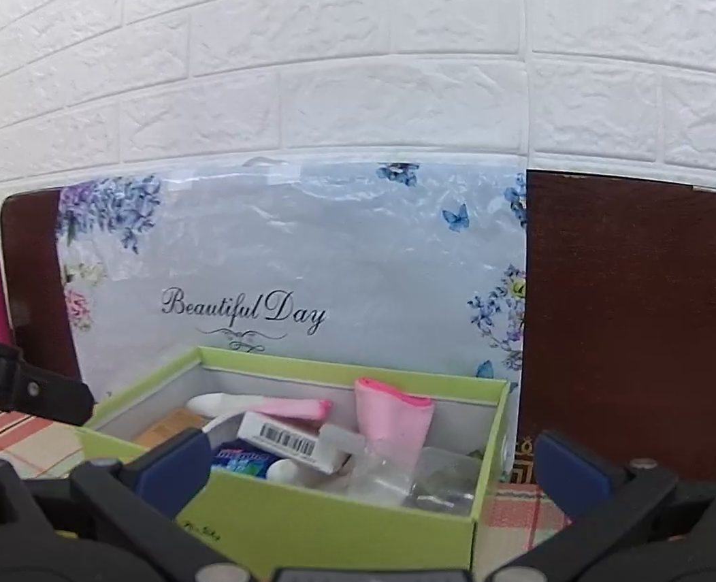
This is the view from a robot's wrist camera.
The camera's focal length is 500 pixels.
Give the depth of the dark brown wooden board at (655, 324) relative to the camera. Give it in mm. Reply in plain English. It's roughly 322 mm from the lens.
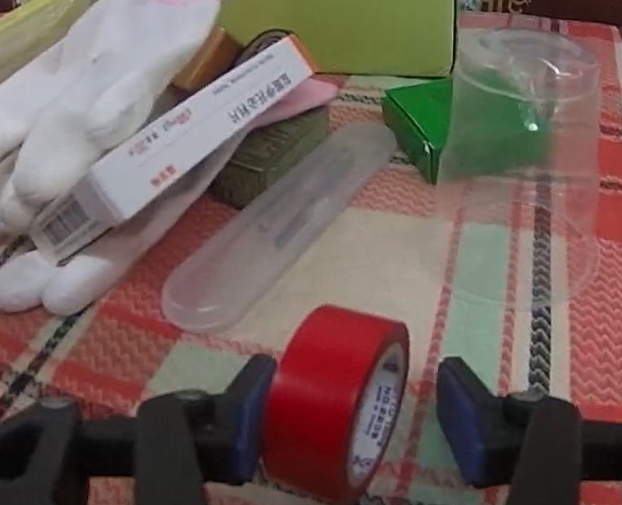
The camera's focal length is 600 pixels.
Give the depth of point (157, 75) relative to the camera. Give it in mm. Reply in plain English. It's roughly 197 mm from the lens.
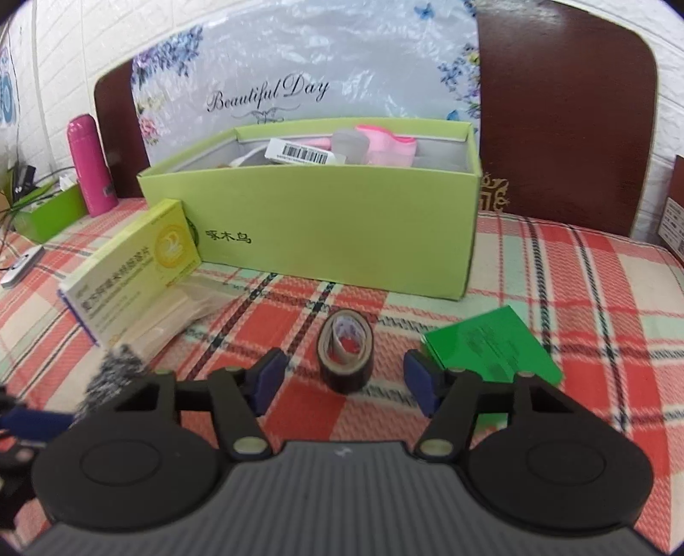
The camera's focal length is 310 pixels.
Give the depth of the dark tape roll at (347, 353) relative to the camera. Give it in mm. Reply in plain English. It's roughly 136 mm from the lens.
